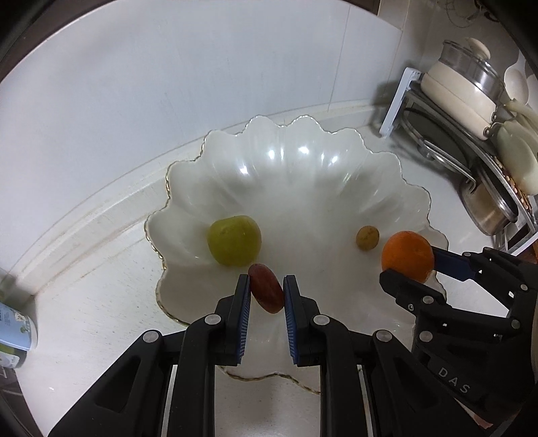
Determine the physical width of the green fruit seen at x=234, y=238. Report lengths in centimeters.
4.7 centimeters
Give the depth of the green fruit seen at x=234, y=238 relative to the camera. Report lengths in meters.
0.170 meters
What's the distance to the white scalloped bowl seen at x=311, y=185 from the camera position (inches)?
10.1 inches
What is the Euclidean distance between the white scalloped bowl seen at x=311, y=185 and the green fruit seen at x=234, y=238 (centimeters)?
13.6 centimeters
